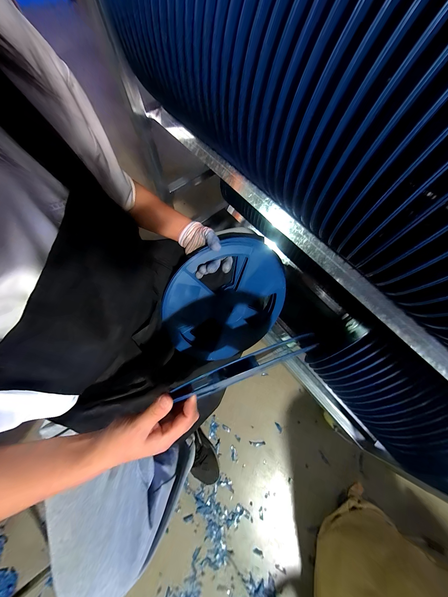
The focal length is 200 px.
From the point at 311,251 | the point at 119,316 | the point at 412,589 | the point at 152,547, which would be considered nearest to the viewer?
the point at 119,316

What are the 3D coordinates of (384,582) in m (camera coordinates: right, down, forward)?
(0.374, 0.665, 0.465)

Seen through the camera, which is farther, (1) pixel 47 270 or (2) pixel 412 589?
(2) pixel 412 589

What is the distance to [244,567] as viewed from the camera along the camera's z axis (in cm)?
61.0

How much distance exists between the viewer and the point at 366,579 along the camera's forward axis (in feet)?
1.564

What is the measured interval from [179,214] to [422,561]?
102.8 cm

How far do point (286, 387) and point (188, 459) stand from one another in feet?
1.413

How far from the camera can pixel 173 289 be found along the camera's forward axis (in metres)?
0.424

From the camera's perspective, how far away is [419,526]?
2.100ft

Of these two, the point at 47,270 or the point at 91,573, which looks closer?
the point at 47,270

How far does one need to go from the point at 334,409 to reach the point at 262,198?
62.7 cm

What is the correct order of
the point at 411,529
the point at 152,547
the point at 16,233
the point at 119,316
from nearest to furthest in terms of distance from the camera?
the point at 16,233 < the point at 119,316 < the point at 152,547 < the point at 411,529

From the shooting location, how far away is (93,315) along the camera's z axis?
0.242 m

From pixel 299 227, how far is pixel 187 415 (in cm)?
33.2

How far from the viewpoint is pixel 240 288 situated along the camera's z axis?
492 millimetres

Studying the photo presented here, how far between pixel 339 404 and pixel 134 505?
577 millimetres

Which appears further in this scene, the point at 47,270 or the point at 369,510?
the point at 369,510

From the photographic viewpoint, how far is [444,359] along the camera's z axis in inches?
10.43

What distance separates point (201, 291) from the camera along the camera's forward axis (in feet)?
1.477

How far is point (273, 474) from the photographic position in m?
0.697

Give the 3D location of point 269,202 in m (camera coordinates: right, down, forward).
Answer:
(0.080, -0.170, 0.353)

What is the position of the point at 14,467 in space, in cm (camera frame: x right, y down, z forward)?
(-24.2, 19.4, 22.9)

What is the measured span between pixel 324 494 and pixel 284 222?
35.44 inches
